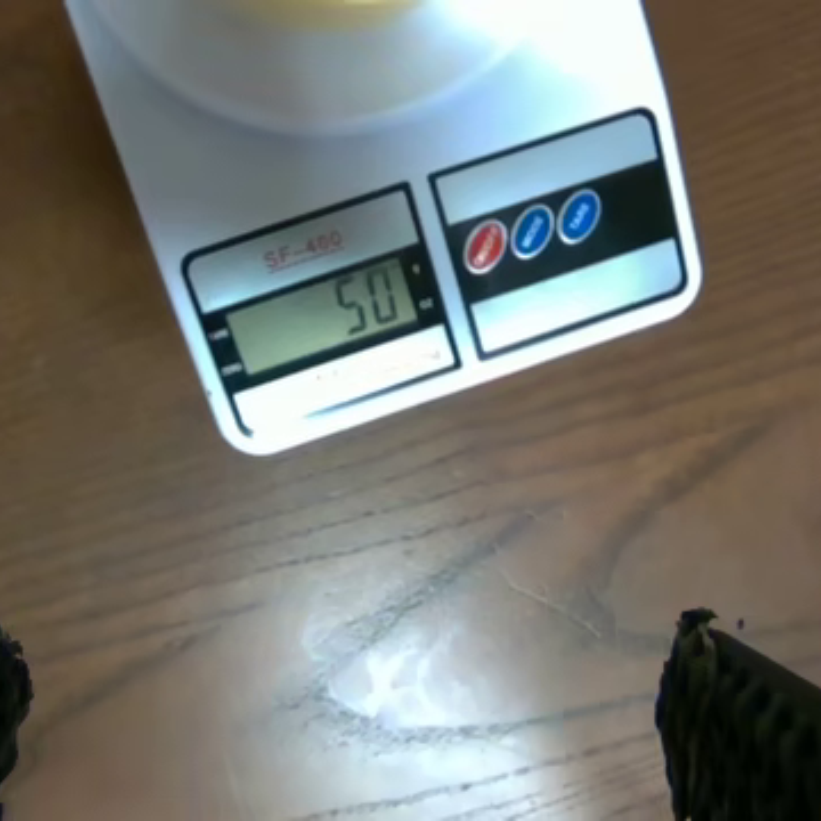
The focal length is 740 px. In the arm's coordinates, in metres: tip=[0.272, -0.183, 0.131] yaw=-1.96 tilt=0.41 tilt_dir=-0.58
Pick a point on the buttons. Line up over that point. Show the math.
Buttons: at (532, 229)
Going straight down, the gripper lands at: (310, 493)
Error right in the image ≈ 0.063 m
Error up in the image ≈ 0.079 m
Image right, in the arm's axes = (cos(yaw), sin(yaw)) = (cos(-1.96), sin(-1.96)) = (-0.379, -0.925)
Image up, in the arm's axes = (-sin(yaw), cos(yaw)) = (0.925, -0.379)
Move = error right × image right + error up × image up = 0.063 × (-0.379, -0.925) + 0.079 × (0.925, -0.379) = (0.049, -0.088) m
Target = tip + move = (0.272, -0.183) + (0.049, -0.088) = (0.321, -0.271) m
Length of the move = √(0.049² + (-0.088)²) = 0.101 m
Lined up before the move (within 0.02 m)? 0.101 ≥ 0.02, so no
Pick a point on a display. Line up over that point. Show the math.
Display: at (327, 313)
Going straight down, the gripper lands at: (310, 493)
Error right in the image ≈ 0.005 m
Error up in the image ≈ 0.055 m
Image right, in the arm's axes = (cos(yaw), sin(yaw)) = (cos(-1.96), sin(-1.96)) = (-0.379, -0.925)
Image up, in the arm's axes = (-sin(yaw), cos(yaw)) = (0.925, -0.379)
Move = error right × image right + error up × image up = 0.005 × (-0.379, -0.925) + 0.055 × (0.925, -0.379) = (0.049, -0.025) m
Target = tip + move = (0.272, -0.183) + (0.049, -0.025) = (0.321, -0.208) m
Length of the move = √(0.049² + (-0.025)²) = 0.055 m
Lined up before the move (within 0.02 m)? 0.055 ≥ 0.02, so no
